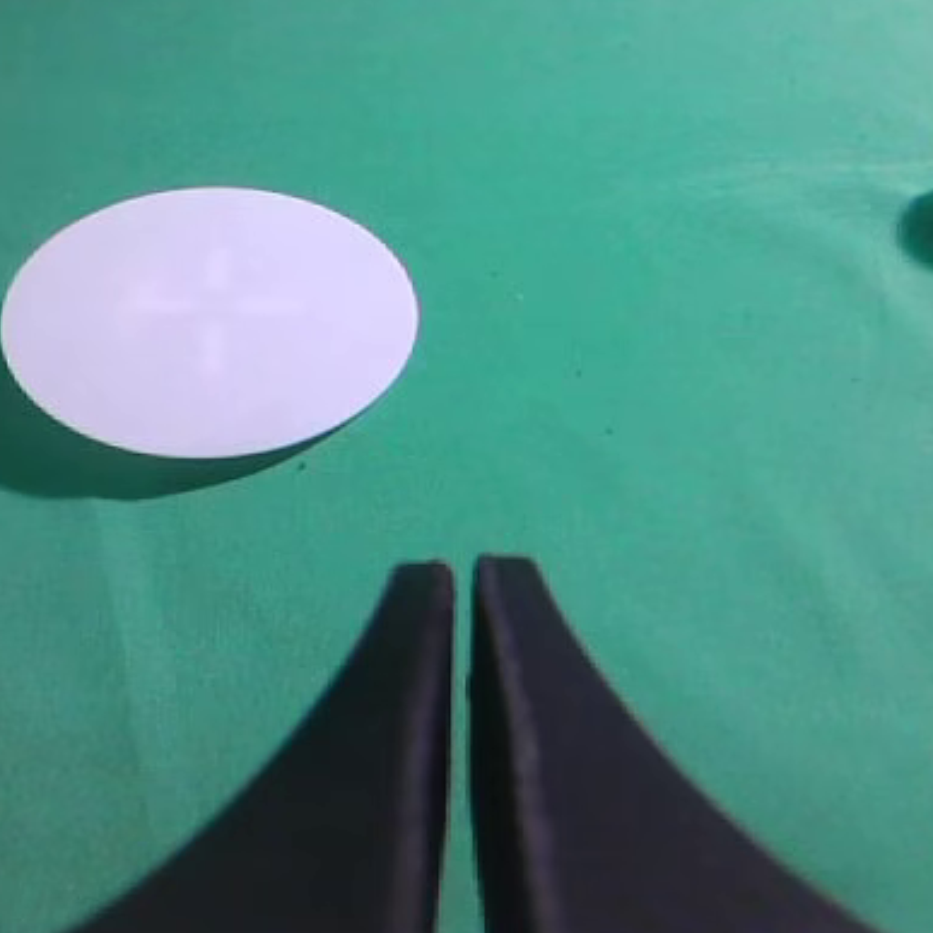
How far are you from the white round plate at <191, 324>? Measure from the fingertips. -> 9.5 inches
